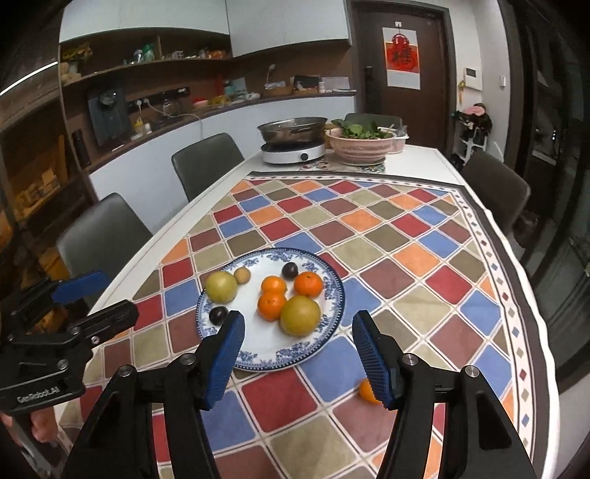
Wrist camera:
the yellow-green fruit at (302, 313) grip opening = 0.046 m.
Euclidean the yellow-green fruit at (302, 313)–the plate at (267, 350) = 0.066 m.
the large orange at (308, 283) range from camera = 0.307 m.
